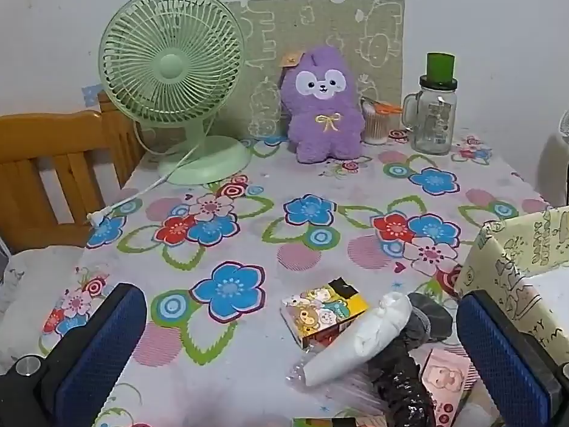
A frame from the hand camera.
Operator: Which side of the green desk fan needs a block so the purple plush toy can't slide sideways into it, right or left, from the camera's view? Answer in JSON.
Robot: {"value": "right"}
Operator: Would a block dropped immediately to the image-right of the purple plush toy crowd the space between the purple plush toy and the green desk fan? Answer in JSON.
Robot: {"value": "no"}
